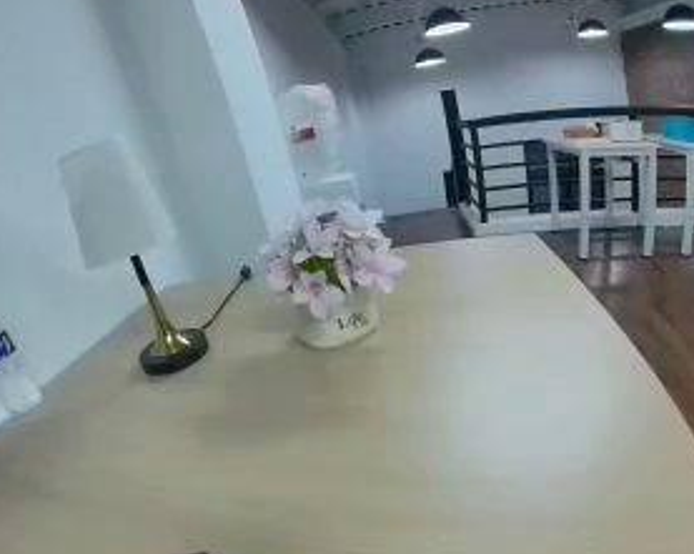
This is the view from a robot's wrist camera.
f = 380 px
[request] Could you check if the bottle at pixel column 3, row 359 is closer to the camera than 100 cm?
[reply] Yes.
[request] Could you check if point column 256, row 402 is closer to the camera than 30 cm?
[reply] No.
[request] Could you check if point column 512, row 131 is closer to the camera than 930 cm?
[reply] Yes.
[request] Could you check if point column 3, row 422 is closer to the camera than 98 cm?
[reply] Yes.
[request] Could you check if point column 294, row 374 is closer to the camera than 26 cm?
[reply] No.
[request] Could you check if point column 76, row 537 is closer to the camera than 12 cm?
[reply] No.
